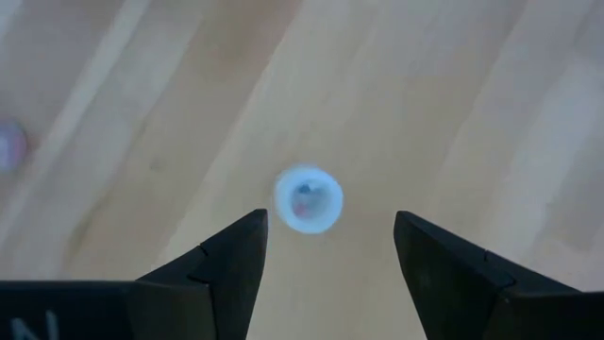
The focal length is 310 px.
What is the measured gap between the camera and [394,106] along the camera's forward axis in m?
0.211

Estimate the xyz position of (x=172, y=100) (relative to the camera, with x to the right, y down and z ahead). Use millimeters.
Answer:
(-84, -46, 193)

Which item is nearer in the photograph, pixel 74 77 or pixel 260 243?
pixel 260 243

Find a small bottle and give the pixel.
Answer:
(309,199)

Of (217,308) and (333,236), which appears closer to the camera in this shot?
(217,308)

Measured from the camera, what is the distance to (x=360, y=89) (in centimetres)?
20.8

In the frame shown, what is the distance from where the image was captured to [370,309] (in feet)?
0.702

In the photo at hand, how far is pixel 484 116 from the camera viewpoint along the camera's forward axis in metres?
0.220

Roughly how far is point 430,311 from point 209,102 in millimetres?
170

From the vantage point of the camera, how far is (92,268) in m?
0.190

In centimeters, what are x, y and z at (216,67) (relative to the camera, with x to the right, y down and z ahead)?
(-5.7, -6.8, 19.6)

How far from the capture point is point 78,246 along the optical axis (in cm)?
18.9

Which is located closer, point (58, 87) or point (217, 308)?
point (217, 308)

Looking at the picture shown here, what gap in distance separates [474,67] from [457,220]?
0.363ft

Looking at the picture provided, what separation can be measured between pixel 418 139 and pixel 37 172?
9.71 inches

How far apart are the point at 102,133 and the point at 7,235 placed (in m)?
0.083

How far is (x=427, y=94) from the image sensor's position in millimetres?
214

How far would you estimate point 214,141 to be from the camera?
0.197 m
